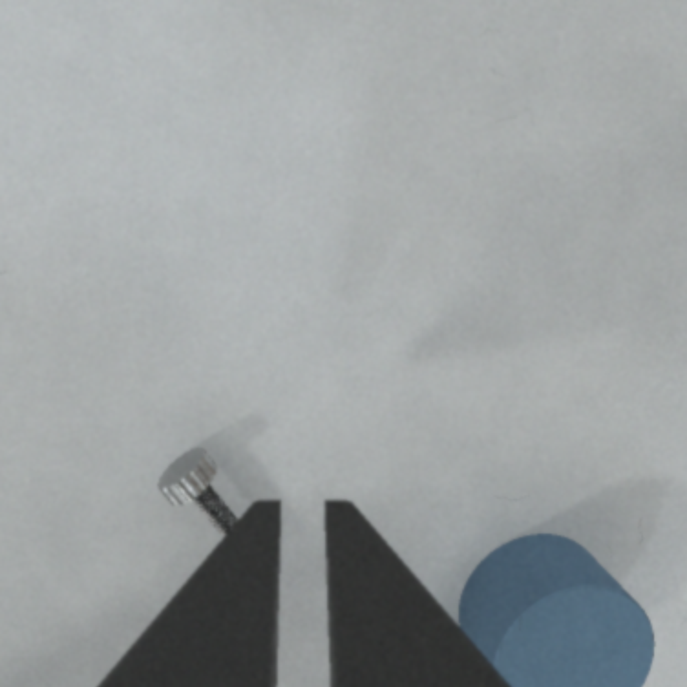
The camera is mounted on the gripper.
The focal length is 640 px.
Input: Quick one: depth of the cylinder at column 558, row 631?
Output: 14.9 centimeters.
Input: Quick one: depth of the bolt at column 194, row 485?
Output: 13.1 centimeters.
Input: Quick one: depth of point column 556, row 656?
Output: 15.1 centimeters.
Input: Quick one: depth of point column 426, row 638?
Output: 8.7 centimeters.
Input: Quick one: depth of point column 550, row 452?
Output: 16.1 centimeters.
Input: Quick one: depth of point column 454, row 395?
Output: 15.1 centimeters.
